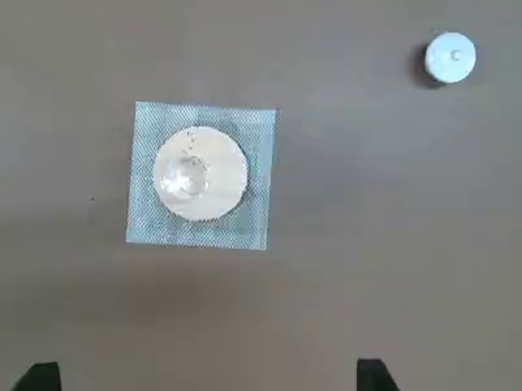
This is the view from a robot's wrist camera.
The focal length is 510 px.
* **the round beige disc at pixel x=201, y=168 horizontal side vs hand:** Left
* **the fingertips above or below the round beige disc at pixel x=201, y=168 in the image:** Below
